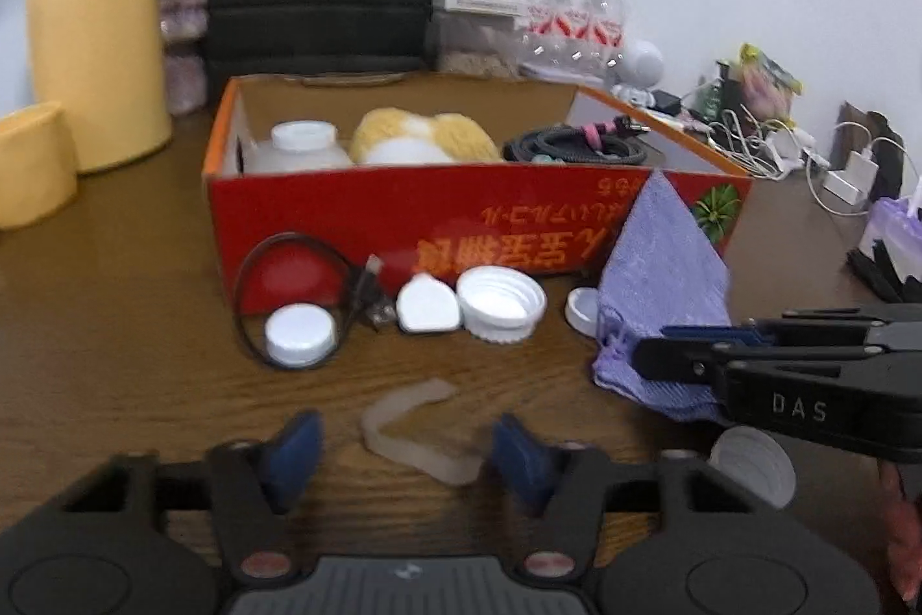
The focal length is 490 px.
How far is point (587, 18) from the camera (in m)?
0.536
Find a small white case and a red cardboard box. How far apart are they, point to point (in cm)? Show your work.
Small white case: pixel (425, 305), depth ≈ 21.6 cm
Red cardboard box: pixel (383, 204), depth ≈ 19.9 cm
Offset in the image plane ≈ 4.6 cm
Depth offset = 21.6 − 19.9 = 1.7 cm
Distance = √(offset in the image plane² + depth offset²) = √(4.6² + 1.7²) = 4.9 cm
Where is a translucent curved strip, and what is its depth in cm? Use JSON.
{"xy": [381, 431], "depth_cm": 17.5}
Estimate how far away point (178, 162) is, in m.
0.379
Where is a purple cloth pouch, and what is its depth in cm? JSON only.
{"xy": [662, 289], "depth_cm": 21.3}
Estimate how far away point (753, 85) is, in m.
0.662
